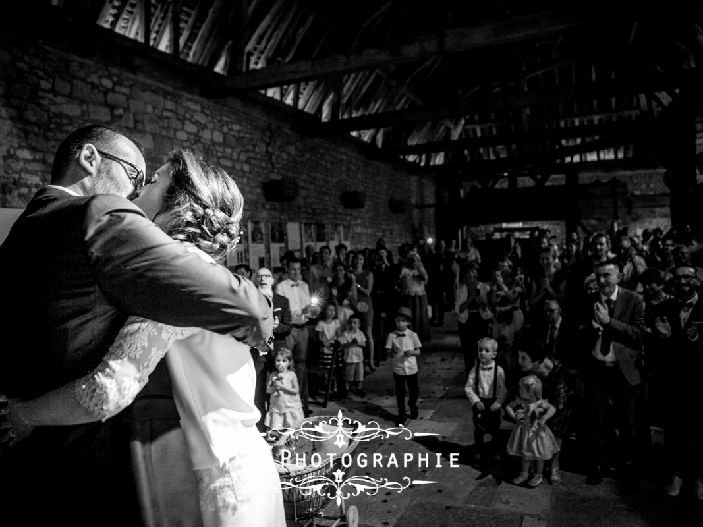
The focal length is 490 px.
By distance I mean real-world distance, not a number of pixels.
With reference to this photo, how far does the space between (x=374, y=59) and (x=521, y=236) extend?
63.8 ft

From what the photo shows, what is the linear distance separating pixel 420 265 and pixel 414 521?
16.1 feet

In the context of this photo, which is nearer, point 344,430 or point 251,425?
point 251,425

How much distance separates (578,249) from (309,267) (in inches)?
182

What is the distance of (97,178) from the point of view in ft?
4.29

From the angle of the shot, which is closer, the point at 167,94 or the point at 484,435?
the point at 484,435

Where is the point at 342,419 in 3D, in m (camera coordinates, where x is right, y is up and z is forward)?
(-0.06, -0.97, 3.03)

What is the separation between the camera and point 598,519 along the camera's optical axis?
3.04 metres

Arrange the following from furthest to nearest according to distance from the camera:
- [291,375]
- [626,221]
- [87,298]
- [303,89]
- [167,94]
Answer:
1. [626,221]
2. [303,89]
3. [167,94]
4. [291,375]
5. [87,298]

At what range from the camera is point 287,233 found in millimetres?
9602

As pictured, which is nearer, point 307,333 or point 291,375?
point 291,375

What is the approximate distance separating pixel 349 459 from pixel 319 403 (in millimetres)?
2602

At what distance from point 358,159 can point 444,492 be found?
35.0 ft

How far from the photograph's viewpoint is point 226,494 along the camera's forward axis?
1.14m

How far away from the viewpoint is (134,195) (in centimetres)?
132

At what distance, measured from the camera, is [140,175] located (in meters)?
1.37

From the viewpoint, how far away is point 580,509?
125 inches

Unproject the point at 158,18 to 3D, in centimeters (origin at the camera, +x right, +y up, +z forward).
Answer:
(-266, 338, 667)

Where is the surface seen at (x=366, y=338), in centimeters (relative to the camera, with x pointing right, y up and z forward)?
(21, -106, 693)

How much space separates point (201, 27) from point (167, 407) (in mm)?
7466

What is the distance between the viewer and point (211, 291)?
1.02 meters

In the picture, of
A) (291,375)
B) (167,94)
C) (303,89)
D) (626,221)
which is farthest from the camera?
(626,221)

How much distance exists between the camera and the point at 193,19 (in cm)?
707
